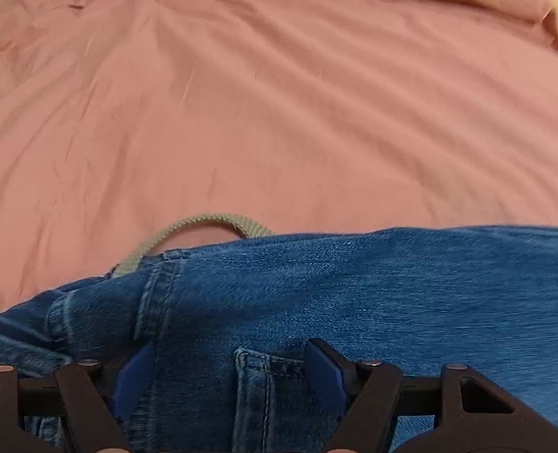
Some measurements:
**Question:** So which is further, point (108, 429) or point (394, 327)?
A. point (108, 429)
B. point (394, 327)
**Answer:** B.

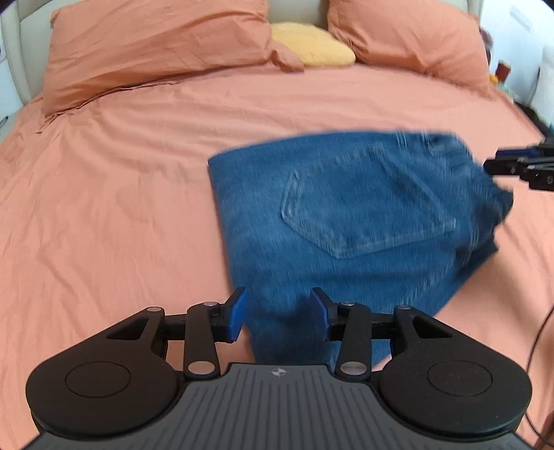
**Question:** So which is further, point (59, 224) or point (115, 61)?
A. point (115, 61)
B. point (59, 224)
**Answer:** A.

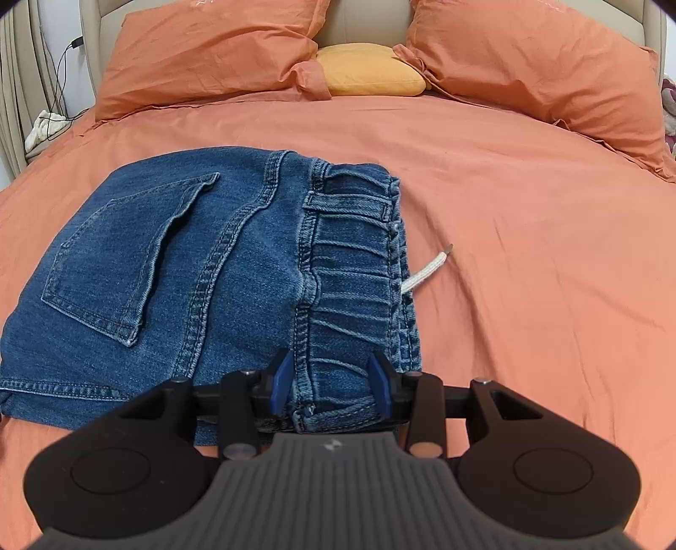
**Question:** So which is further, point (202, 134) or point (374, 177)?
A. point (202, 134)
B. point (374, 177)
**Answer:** A.

